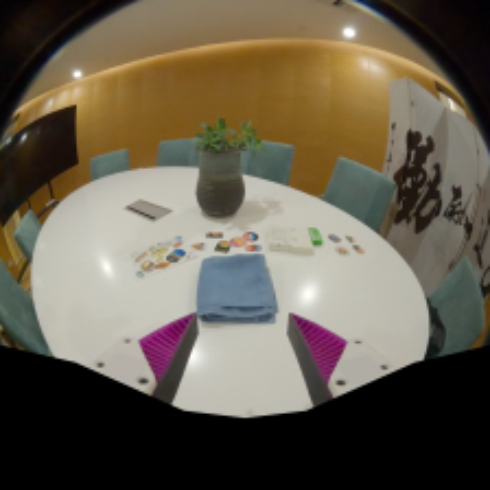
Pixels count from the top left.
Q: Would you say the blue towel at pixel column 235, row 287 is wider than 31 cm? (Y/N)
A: N
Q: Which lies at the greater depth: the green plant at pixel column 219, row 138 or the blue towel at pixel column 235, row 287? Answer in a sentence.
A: Measured from the camera, the farther of the green plant at pixel column 219, row 138 and the blue towel at pixel column 235, row 287 is the green plant.
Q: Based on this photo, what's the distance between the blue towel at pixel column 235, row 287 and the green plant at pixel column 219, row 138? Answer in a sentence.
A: In the real scene, the blue towel at pixel column 235, row 287 and the green plant at pixel column 219, row 138 are separated by 483 mm, point to point.
